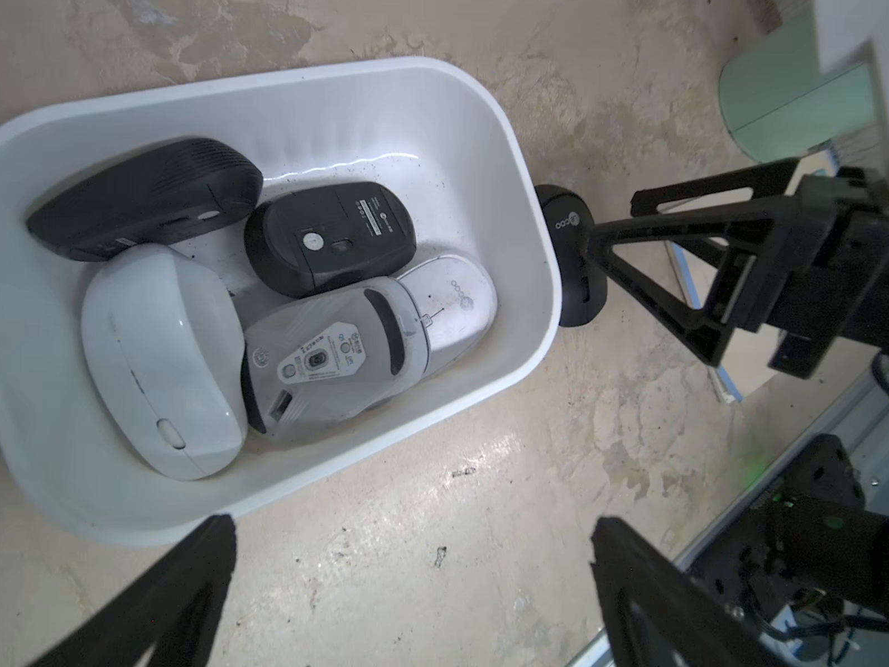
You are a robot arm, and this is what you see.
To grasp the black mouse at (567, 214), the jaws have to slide right.
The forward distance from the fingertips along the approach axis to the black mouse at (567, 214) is 19.6 centimeters.
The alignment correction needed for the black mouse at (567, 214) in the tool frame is 10.2 centimeters right and 3.4 centimeters up.
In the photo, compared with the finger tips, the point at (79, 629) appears lower.
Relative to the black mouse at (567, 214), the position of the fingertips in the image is lower.
